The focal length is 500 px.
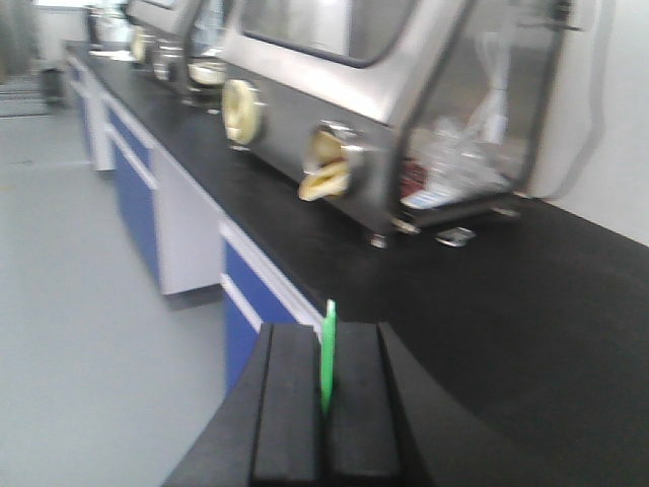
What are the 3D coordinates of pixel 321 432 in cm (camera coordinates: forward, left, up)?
(8.6, 0.0, -3.5)

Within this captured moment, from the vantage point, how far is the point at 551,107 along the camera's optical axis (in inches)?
42.03

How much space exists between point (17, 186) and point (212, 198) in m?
2.339

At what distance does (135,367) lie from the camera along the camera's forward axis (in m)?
1.587

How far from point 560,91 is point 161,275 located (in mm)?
1373

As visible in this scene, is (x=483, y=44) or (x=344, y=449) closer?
(x=344, y=449)

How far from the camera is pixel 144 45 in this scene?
205.4cm

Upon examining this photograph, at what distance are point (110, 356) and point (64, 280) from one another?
58.4 centimetres

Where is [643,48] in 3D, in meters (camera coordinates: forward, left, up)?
(0.897, -0.570, 0.319)

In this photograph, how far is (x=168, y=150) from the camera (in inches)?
52.04

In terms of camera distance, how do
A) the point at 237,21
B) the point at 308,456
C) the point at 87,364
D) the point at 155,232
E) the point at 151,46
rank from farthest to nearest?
the point at 151,46 → the point at 155,232 → the point at 87,364 → the point at 237,21 → the point at 308,456

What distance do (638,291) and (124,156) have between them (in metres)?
1.857

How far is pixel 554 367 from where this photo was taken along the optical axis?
2.035ft

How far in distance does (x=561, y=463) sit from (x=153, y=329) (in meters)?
1.526

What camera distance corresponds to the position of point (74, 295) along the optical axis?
1.948 meters

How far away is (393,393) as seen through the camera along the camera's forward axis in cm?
9.5

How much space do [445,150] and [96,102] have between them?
244.2 cm

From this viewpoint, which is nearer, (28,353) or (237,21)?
(237,21)

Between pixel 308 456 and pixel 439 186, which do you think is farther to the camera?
pixel 439 186

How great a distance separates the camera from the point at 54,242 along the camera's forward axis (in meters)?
2.320

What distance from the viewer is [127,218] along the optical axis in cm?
224.4

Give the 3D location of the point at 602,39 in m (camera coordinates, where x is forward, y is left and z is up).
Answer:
(0.956, -0.529, 0.357)

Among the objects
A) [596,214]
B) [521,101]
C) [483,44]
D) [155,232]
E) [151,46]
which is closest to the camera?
[483,44]
